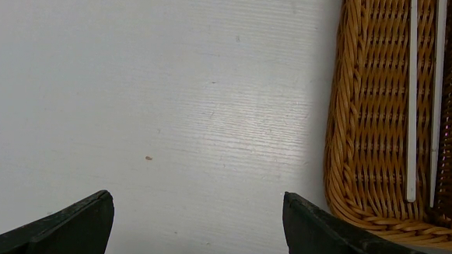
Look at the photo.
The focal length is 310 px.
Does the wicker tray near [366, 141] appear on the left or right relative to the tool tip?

right

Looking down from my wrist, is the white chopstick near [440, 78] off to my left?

Nope

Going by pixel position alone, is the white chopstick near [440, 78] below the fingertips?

Nope

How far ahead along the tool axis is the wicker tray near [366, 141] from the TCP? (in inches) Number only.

4.5

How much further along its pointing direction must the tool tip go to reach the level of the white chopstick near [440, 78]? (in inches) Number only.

6.1

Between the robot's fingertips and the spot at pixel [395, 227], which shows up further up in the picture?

The robot's fingertips

